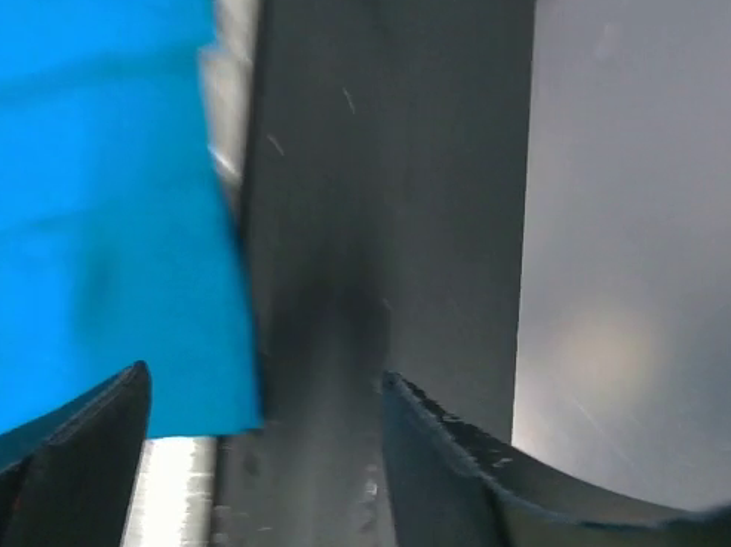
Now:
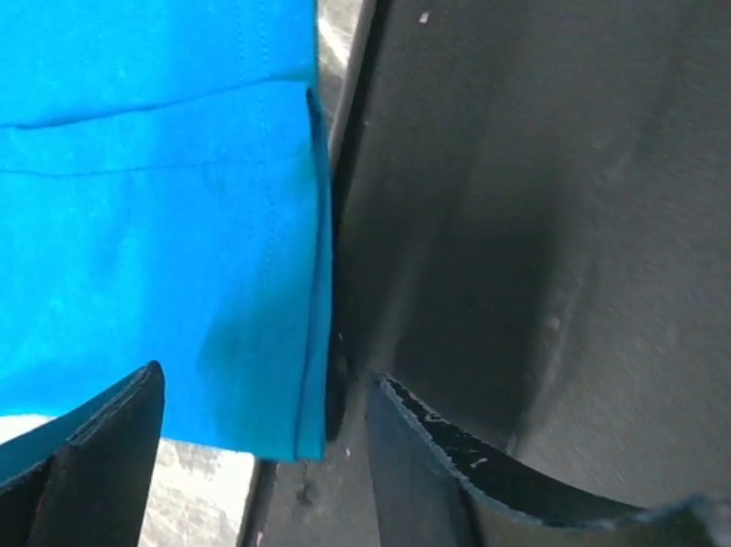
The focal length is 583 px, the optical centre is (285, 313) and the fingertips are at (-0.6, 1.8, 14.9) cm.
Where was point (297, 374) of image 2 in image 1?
[235, 366]
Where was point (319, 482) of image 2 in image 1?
[257, 451]
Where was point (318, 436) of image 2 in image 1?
[254, 411]
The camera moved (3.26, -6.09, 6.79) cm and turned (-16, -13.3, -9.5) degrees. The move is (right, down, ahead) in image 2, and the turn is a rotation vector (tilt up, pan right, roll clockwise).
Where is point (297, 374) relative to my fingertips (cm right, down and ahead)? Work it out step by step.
Same point in image 1: (235, 366)
Lens distortion: small
Without the rotation = (235, 366) rotated by (16, 13.3, 9.5) degrees = (377, 204)
Shift in y = 204 − 374 = -170 px
Pixels from centre = 204 − 313 = -109 px
Depth = (focal length × move down − pixels from centre × move ahead) / shift = (583 × (-6.09) − (-109) × 6.79) / (-170) = (-3550.47 − (-740.11)) / (-170) = -2810.36 / (-170) = 16.5 cm
Right of the camera = (x − centre x) × depth / focal length = (297 − 285) × 16.5 / 583 = 0.3 cm
Down from the camera = (y − centre y) × depth / focal length = (374 − 313) × 16.5 / 583 = 1.7 cm
Offset = (right, down, depth) − fingertips = (0.3, 1.7, 16.5) − (-0.6, 1.8, 14.9) = (0.9, -0.1, 1.6) cm
Would closing now pinch that exact spot? maybe
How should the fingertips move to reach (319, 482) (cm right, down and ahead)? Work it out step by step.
Same point in image 1: (257, 451)
Lens distortion: small
Without the rotation = (257, 451) rotated by (16, 13.3, 9.5) degrees = (384, 291)
Shift in y = 291 − 482 = -191 px
Pixels from centre = 291 − 313 = -22 px
Depth = (focal length × move down − pixels from centre × move ahead) / shift = (583 × (-6.09) − (-22) × 6.79) / (-191) = (-3550.47 − (-149.38)) / (-191) = -3401.09 / (-191) = 17.8 cm
Right of the camera = (x − centre x) × depth / focal length = (319 − 285) × 17.8 / 583 = 1.0 cm
Down from the camera = (y − centre y) × depth / focal length = (482 − 313) × 17.8 / 583 = 5.2 cm
Offset = (right, down, depth) − fingertips = (1.0, 5.2, 17.8) − (-0.6, 1.8, 14.9) = (1.6, 3.4, 2.9) cm
Would closing now pinch that exact spot? no
